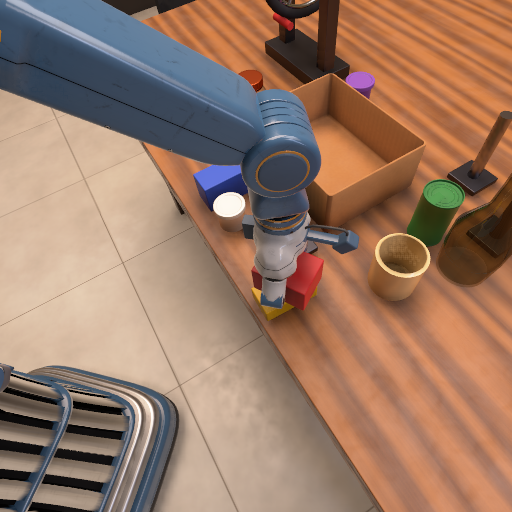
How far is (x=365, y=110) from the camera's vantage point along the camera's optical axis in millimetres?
693

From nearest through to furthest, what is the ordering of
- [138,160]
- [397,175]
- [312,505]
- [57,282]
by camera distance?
[397,175] < [312,505] < [57,282] < [138,160]

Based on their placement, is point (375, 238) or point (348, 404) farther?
point (375, 238)

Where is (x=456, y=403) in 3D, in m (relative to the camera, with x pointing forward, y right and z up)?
(0.482, 0.263, -0.194)

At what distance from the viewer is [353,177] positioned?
0.704 m

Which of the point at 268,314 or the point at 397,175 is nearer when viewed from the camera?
the point at 268,314

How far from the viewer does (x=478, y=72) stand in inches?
33.27

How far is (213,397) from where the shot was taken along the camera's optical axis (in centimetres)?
124.0

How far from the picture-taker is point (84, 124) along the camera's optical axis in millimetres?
2115

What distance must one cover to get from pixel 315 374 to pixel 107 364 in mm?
1053

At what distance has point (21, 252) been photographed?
165.3cm

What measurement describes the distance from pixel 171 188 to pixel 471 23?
2.922 feet

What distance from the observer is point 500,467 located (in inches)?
17.36

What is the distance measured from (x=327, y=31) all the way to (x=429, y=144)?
319 millimetres

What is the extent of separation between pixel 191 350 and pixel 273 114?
1.160 meters

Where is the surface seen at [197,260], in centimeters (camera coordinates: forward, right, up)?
(154.1, -24.5, -1.9)

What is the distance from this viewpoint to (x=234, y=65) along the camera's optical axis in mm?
954

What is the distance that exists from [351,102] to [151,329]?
1063 millimetres

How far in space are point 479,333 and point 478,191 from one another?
268 mm

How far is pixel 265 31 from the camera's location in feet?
3.379

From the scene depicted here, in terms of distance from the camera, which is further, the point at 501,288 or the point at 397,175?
the point at 397,175

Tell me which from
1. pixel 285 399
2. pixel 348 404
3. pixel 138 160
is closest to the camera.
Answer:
pixel 348 404

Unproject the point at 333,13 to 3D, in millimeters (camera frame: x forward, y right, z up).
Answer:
(749, 158, 494)
